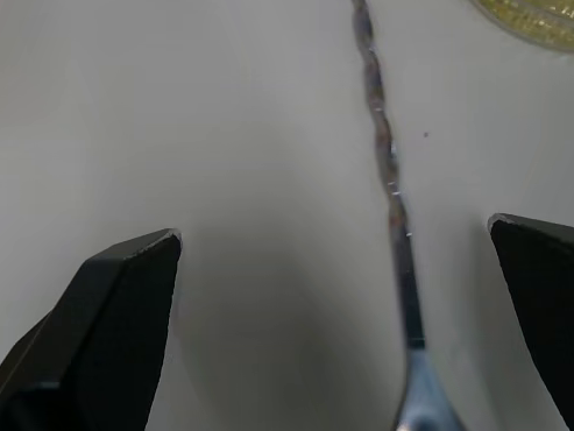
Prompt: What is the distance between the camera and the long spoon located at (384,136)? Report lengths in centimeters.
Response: 12.3 cm

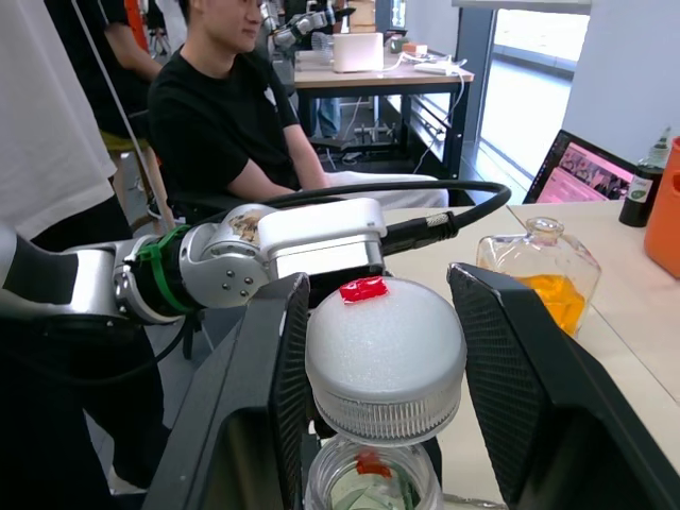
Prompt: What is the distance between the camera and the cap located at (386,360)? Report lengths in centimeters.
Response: 8.5 cm

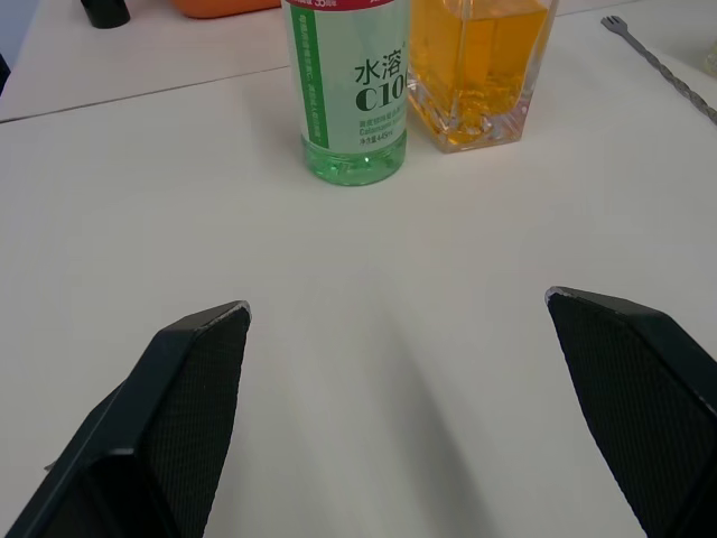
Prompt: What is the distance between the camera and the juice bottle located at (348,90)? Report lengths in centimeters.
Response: 20.8 cm

